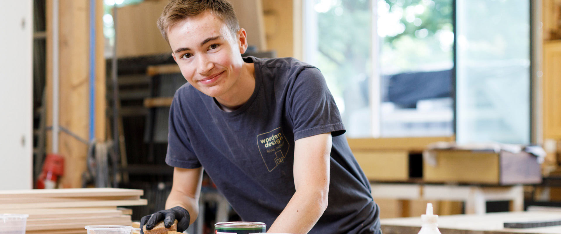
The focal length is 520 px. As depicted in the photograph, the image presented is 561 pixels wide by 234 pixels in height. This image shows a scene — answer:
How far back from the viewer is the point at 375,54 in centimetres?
634

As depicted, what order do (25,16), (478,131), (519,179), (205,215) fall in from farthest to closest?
(478,131) > (205,215) > (519,179) > (25,16)

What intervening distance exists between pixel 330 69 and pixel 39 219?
18.0 ft

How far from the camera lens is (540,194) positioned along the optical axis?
174 inches

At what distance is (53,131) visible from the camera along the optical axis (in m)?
3.22

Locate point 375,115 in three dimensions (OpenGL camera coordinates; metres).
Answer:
(1.16, 0.02, -6.36)

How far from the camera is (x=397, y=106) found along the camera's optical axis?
20.7 feet

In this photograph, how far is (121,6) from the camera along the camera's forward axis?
5.59 meters

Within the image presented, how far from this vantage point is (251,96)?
4.66 feet

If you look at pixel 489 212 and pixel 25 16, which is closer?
pixel 25 16

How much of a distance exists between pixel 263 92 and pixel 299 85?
130 mm

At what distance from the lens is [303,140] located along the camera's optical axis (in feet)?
4.18

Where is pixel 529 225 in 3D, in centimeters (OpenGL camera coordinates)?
(85, -37, -179)

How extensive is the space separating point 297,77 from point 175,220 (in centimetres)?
48

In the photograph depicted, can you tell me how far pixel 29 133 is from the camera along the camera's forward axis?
2.84 meters

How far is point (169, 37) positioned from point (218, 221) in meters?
2.98

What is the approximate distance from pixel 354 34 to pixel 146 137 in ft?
10.1

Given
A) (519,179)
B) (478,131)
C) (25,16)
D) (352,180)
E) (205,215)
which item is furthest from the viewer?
(478,131)

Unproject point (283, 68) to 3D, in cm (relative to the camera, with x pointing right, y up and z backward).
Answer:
(1, 13, -145)

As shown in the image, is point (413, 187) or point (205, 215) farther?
point (205, 215)

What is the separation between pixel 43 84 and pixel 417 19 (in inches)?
168

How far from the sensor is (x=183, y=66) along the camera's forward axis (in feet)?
4.31

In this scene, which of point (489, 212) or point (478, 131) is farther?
point (478, 131)
